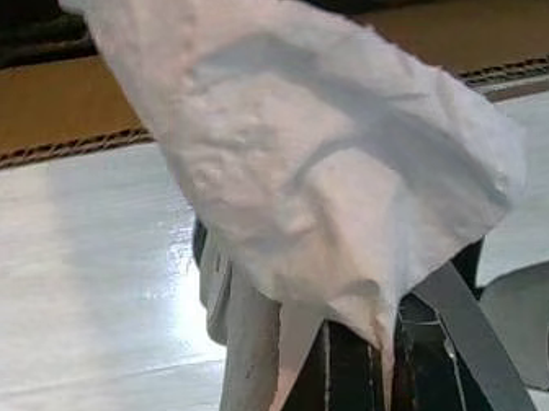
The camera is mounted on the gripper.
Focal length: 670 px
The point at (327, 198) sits 0.090 metres from the camera.
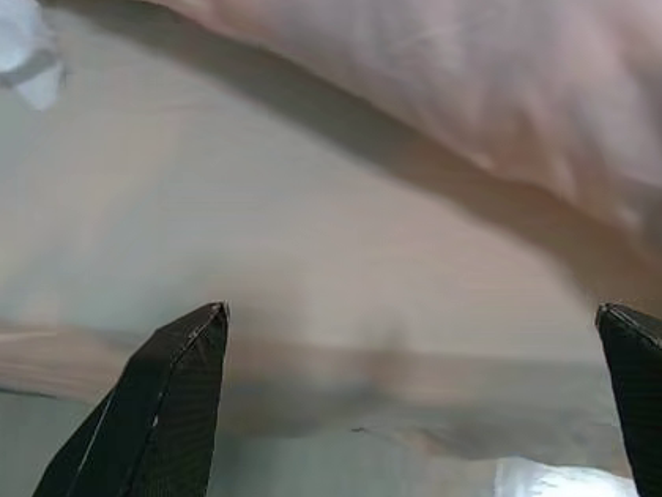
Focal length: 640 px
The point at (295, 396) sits 0.347 metres from the camera.
